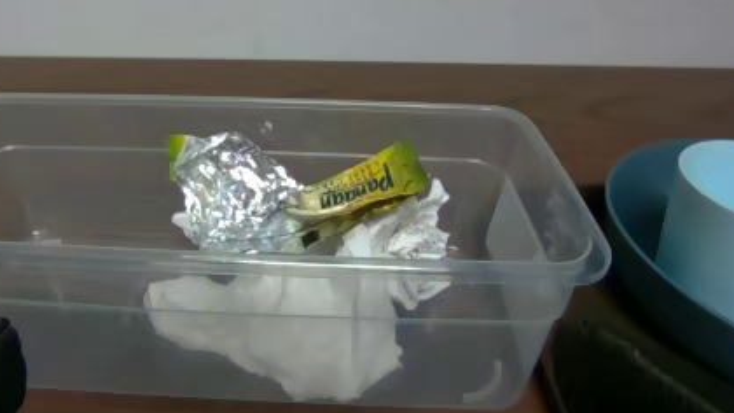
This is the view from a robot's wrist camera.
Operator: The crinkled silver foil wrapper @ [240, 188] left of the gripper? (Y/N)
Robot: Y
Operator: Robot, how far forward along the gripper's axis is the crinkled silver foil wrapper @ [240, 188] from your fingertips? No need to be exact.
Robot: 0.20m more.
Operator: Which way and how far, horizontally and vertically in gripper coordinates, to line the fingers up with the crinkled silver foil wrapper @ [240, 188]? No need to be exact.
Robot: Shift 0.02m left and 0.09m down.
